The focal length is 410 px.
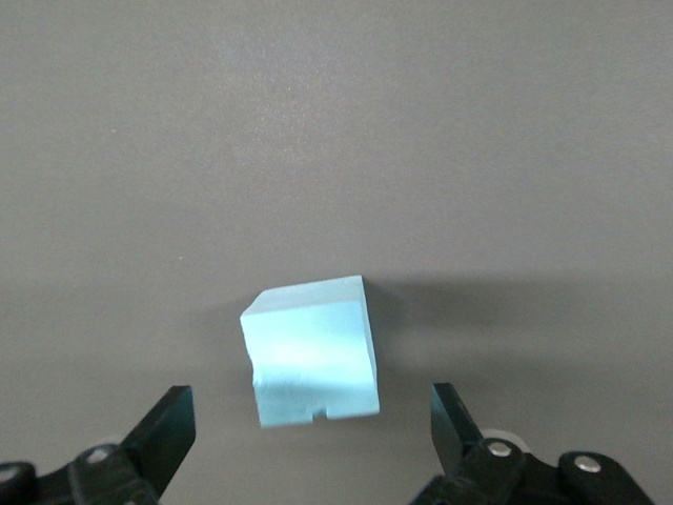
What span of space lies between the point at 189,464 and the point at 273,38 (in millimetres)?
276

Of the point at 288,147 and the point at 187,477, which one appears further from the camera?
the point at 187,477

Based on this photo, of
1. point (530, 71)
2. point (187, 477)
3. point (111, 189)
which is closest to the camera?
point (530, 71)

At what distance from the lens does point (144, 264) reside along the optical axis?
0.255 metres

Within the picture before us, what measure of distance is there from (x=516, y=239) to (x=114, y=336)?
10.24 inches

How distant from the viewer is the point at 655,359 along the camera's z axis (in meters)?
0.247

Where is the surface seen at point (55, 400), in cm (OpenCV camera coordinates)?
(-19.0, 9.6, 27.0)

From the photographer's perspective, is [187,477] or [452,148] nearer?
[452,148]

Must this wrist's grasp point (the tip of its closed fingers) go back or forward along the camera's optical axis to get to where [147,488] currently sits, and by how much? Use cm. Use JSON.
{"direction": "back", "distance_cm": 7.7}

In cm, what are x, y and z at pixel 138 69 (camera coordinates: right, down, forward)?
(-12.0, -11.1, 24.0)

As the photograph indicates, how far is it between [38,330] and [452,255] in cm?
27.1

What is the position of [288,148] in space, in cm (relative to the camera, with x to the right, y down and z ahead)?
(-3.0, -6.4, 24.2)

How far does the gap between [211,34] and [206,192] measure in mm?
91

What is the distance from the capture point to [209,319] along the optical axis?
10.16 inches

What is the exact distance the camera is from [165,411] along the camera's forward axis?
0.130 metres

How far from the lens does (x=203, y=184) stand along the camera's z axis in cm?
24.7

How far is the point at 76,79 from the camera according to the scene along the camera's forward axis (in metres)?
0.243

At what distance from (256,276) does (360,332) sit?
0.291ft

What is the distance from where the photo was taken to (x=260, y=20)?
0.766 ft

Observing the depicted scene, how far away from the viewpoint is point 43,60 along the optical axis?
0.794ft

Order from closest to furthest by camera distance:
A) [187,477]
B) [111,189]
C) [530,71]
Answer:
[530,71] → [111,189] → [187,477]

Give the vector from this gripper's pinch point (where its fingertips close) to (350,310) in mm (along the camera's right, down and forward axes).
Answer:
(15, -37, 28)

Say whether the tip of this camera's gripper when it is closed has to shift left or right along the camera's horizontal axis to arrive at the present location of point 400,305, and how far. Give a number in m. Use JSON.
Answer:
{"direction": "right", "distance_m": 0.047}

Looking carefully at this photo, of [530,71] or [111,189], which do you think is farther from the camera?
[111,189]

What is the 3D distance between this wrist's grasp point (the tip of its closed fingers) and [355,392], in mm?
39

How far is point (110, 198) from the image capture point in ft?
0.824
